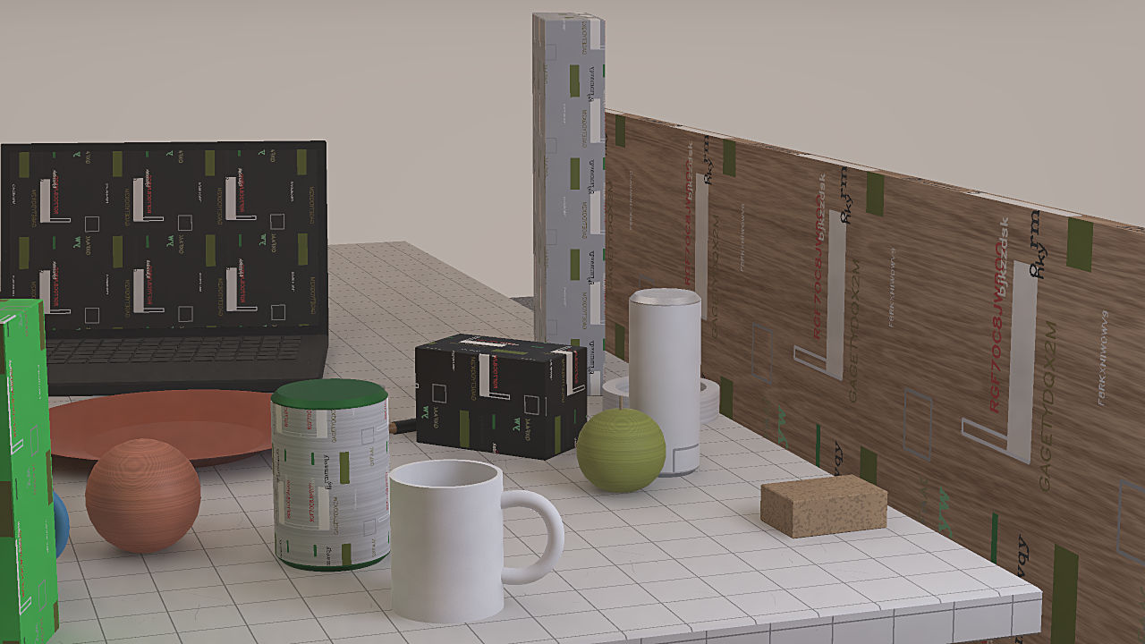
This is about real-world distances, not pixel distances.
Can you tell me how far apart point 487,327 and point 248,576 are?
2.781 feet

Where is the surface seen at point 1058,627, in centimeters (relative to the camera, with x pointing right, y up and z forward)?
(40.4, -25.4, 171.3)

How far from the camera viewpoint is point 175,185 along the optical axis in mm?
2013

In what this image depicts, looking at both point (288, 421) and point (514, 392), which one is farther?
point (514, 392)

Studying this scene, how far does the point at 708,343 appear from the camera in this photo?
7.897ft

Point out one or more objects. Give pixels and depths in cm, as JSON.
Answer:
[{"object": "plate", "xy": [168, 419], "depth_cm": 168.4}]

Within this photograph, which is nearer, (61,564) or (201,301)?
(61,564)

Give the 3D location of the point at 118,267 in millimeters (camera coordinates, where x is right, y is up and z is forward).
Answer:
(-441, 53, 2001)

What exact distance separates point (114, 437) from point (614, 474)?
42.9 centimetres

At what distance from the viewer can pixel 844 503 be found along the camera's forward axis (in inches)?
53.98

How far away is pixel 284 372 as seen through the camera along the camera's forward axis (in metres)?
1.83

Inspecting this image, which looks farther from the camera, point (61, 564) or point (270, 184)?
point (270, 184)

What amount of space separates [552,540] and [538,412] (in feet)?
1.19

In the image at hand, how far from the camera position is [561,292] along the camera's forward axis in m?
1.77

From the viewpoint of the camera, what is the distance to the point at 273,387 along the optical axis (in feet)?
5.92

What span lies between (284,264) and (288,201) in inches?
2.44

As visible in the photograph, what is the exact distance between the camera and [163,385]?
1.80 m

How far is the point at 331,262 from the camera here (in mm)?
2542
